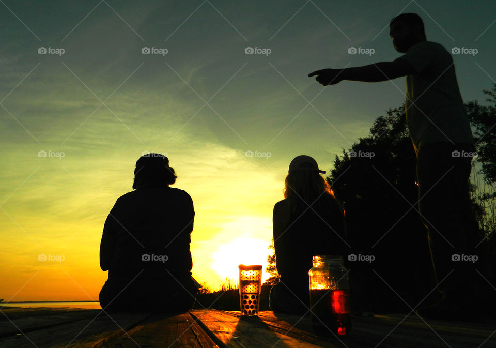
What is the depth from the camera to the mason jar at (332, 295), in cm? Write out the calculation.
Edge pixels: (329, 255), (333, 334)
Actual span across the line of sight ≈ 30.9 cm
Span in pixels = √((333 - 329)² + (334 - 255)²) = 79 px
Focal length ≈ 380 px
Depth = focal length × actual span / span in pixels = 380 × 30.9 / 79 = 148.6 cm
